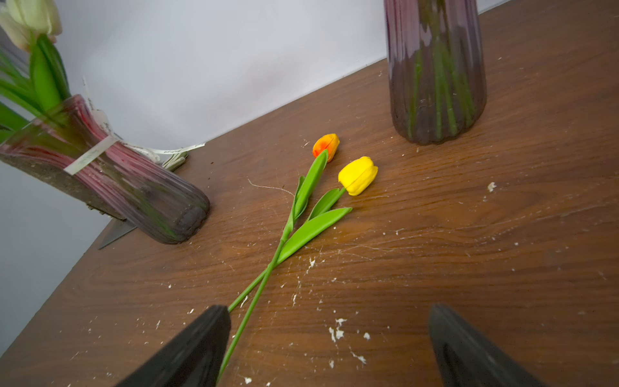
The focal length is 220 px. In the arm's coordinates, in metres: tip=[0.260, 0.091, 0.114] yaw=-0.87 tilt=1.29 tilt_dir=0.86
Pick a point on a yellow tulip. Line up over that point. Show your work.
Yellow tulip: at (358, 176)
Where the gripper would land: (383, 363)
Offset right in the image ≈ 0.012 m (measured in the arm's xy plane; from this camera angle, the point appears left of the landing spot)
Offset up in the image ≈ 0.156 m
Image right, in the arm's axes = (cos(yaw), sin(yaw)) = (cos(-0.87), sin(-0.87)) = (0.645, -0.764)
Image up, in the arm's axes = (-sin(yaw), cos(yaw)) = (0.764, 0.645)
Move = offset right × image right + offset up × image up = 0.012 × (0.645, -0.764) + 0.156 × (0.764, 0.645) = (0.127, 0.091) m
Goal = tip + move = (0.260, 0.091) + (0.127, 0.091) = (0.387, 0.182) m
Length of the move = √(0.127² + 0.091²) = 0.156 m
Lined up before the move (within 0.02 m)? 0.156 ≥ 0.02, so no
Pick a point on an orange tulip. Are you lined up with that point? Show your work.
Orange tulip: at (325, 147)
Where the gripper would land: (383, 363)
Offset right in the image ≈ -0.030 m
Offset up in the image ≈ 0.242 m
Image right, in the arm's axes = (cos(yaw), sin(yaw)) = (cos(-0.87), sin(-0.87)) = (0.645, -0.764)
Image up, in the arm's axes = (-sin(yaw), cos(yaw)) = (0.764, 0.645)
Move = offset right × image right + offset up × image up = -0.030 × (0.645, -0.764) + 0.242 × (0.764, 0.645) = (0.166, 0.179) m
Goal = tip + move = (0.260, 0.091) + (0.166, 0.179) = (0.426, 0.270) m
Length of the move = √(0.166² + 0.179²) = 0.244 m
Lined up (within 0.02 m)? 0.244 ≥ 0.02, so no
